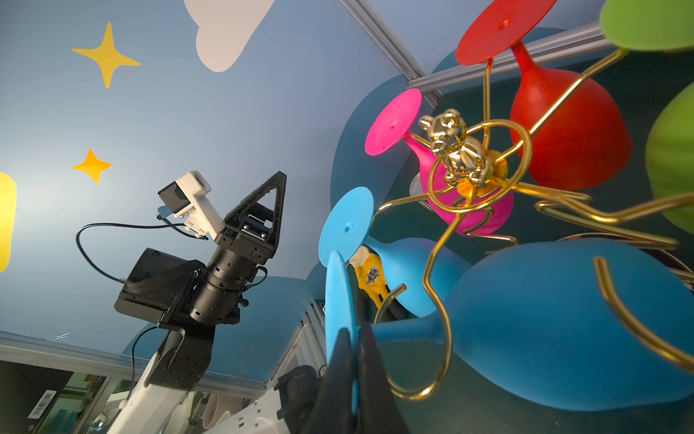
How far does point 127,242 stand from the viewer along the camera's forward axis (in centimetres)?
55.5

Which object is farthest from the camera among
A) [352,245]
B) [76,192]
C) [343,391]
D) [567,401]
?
[76,192]

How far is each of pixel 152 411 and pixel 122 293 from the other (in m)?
0.177

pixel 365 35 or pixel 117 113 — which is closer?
pixel 117 113

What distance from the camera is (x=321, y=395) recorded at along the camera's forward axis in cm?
6.3

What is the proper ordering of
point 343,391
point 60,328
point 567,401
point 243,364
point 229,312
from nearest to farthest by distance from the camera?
point 343,391 → point 567,401 → point 229,312 → point 60,328 → point 243,364

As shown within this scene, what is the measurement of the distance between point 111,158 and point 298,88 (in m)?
0.433

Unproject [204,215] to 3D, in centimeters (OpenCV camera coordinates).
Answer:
(-17.8, 1.9, 29.9)

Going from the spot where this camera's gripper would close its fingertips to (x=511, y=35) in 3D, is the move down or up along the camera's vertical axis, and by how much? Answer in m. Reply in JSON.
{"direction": "up", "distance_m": 0.157}

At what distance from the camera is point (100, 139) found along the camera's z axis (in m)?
0.501

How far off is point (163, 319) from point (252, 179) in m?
0.385

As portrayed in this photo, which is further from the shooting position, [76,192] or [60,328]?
[60,328]

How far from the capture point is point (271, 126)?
24.75 inches

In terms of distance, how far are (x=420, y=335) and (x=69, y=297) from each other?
779 millimetres

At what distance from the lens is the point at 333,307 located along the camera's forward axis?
4.20 inches

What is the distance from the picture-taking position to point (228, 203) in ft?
2.048

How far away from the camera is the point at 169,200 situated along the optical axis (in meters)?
0.294

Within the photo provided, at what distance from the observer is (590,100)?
0.200m

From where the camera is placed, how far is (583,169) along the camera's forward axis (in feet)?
0.729

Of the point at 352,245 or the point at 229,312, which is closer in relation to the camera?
the point at 352,245

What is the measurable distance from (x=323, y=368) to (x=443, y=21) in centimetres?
80.3

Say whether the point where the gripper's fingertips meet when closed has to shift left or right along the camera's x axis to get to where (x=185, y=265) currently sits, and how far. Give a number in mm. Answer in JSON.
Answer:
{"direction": "left", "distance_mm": 204}

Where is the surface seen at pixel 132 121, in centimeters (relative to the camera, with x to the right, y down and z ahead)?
(-45.9, -15.2, 51.6)

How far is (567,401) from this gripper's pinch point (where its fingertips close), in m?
0.107

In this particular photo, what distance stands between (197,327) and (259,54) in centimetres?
55.0

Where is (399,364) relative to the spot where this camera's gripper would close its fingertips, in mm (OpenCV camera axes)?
(96, 238, 358)

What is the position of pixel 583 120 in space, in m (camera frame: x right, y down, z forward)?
(0.196, -0.060, 0.203)
